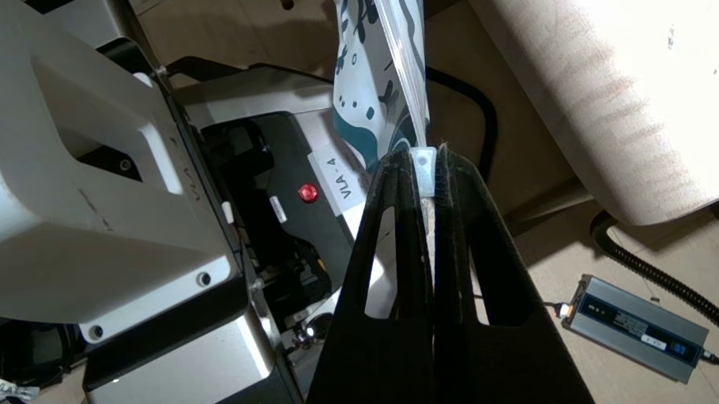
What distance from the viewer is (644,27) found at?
215mm

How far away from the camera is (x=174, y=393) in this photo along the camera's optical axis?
404 mm

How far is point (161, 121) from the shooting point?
0.42 m

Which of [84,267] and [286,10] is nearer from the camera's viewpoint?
[84,267]

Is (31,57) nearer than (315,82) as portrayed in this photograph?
Yes

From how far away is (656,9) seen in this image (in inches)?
8.43

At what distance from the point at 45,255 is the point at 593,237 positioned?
33.63 inches

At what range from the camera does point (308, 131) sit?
0.77 m

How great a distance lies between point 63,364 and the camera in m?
0.43

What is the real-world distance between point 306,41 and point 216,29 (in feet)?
0.67

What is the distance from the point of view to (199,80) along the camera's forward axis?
83.1 cm

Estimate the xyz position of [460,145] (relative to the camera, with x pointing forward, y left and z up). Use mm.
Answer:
(1013, -207, 115)

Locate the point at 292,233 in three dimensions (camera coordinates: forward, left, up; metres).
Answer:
(0.765, 0.096, -0.045)

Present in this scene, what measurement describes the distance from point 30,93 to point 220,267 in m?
0.21

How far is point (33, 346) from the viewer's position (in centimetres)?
43.8

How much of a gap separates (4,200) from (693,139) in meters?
0.28

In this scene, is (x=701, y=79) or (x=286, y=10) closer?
(x=701, y=79)

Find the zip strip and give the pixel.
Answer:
(423,169)
